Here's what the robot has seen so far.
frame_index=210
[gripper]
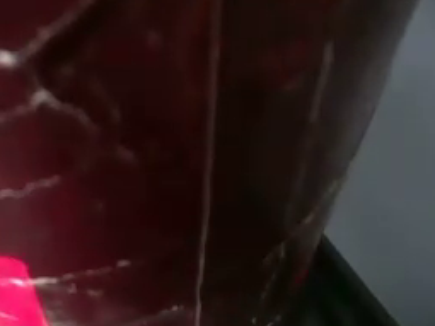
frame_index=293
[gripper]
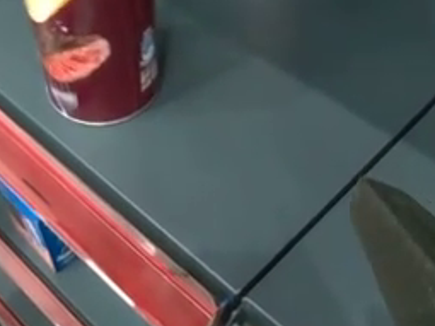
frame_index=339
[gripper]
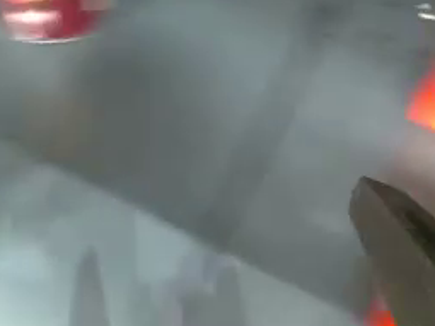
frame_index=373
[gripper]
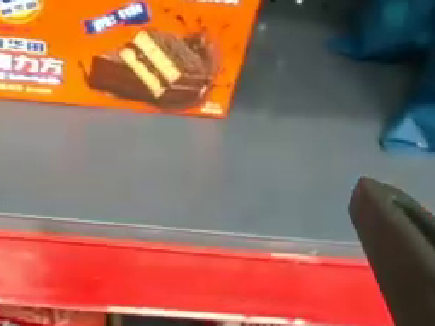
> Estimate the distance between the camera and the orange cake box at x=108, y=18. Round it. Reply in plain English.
It's about 34cm away.
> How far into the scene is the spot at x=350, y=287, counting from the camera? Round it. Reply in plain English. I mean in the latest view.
Looks like 31cm.
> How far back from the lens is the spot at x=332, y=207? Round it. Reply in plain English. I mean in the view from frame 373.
34cm or so.
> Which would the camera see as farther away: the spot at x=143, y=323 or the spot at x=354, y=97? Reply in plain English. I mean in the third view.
The spot at x=354, y=97 sits farther back.
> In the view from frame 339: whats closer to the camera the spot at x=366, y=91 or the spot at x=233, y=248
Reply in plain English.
That would be the spot at x=233, y=248.
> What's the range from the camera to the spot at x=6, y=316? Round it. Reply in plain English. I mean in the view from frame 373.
Roughly 54cm.
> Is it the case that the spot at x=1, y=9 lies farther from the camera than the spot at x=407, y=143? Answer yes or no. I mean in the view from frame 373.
no
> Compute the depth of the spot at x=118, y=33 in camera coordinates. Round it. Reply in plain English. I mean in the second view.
Around 27cm.
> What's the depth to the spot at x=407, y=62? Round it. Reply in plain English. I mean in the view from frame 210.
Around 33cm.
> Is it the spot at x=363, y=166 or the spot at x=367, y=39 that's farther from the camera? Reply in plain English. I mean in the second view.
The spot at x=367, y=39.
